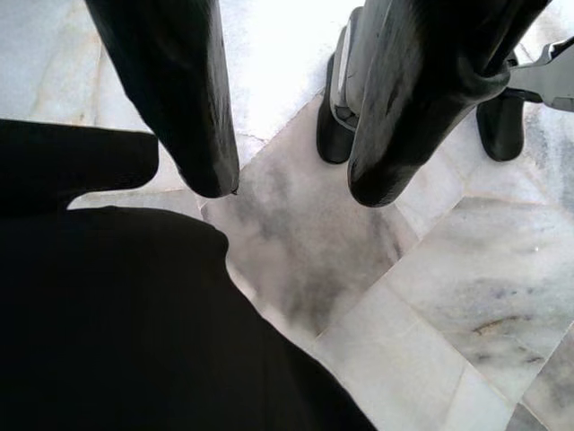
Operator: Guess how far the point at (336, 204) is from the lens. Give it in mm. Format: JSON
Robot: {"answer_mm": 633}
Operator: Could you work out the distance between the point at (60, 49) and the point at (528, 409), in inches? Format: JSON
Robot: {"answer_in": 41.3}
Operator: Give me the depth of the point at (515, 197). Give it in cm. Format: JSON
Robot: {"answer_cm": 63.7}
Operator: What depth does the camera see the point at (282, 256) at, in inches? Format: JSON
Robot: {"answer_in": 25.0}
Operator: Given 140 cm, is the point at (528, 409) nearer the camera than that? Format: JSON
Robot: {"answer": true}
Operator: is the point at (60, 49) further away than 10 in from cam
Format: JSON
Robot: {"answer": true}
